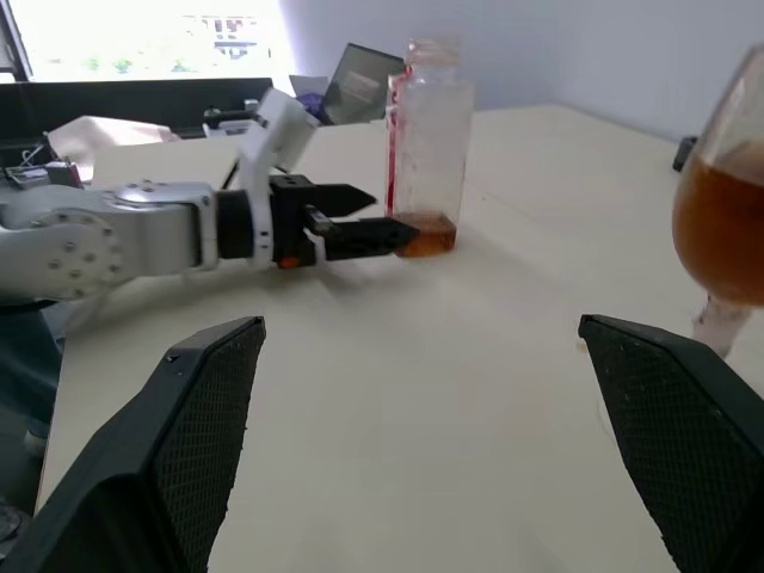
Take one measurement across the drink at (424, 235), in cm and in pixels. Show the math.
True size ≈ 3.4 cm
Edges: (424, 213), (424, 256)
Size in the image = 256 - 213 = 43 px
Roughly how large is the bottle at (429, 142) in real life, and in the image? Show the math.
True size ≈ 15.4 cm
Edges: (427, 255), (432, 39)
Size in the image = √((432 - 427)² + (255 - 39)²) = 216 px
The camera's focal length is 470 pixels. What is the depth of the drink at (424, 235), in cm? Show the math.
Depth = focal length × true size / size in the image = 470 × 3.4 / 43 = 37.2 cm
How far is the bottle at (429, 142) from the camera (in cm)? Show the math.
Depth = focal length × true size / size in the image = 470 × 15.4 / 216 = 33.5 cm
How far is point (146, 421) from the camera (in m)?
0.063
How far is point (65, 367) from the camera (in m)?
0.256
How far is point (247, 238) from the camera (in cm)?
31.2
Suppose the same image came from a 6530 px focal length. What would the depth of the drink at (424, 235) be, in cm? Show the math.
Depth = focal length × true size / size in the image = 6530 × 3.4 / 43 = 516.3 cm
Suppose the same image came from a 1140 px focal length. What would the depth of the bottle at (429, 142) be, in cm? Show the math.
Depth = focal length × true size / size in the image = 1140 × 15.4 / 216 = 81.3 cm
